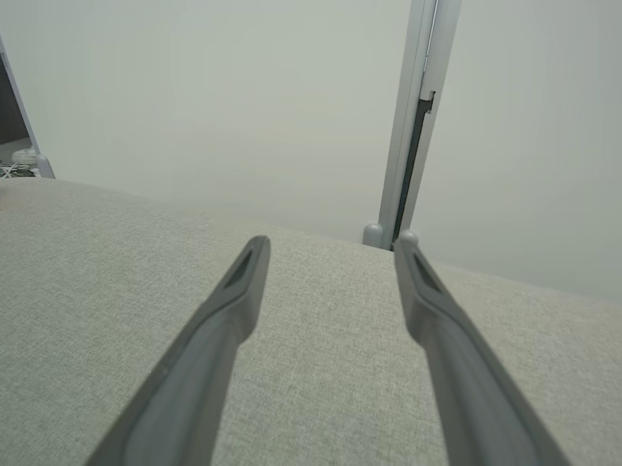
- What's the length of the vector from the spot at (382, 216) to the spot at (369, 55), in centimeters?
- About 28.2 centimeters.
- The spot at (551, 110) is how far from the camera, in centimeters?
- Looks like 42.9 centimeters.
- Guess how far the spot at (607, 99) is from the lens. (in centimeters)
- Looks like 39.7 centimeters.
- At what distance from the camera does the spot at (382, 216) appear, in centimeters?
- Depth: 61.6 centimeters.
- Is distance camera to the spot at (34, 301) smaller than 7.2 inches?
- nope
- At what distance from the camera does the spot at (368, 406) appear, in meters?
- It's 0.188 meters away.
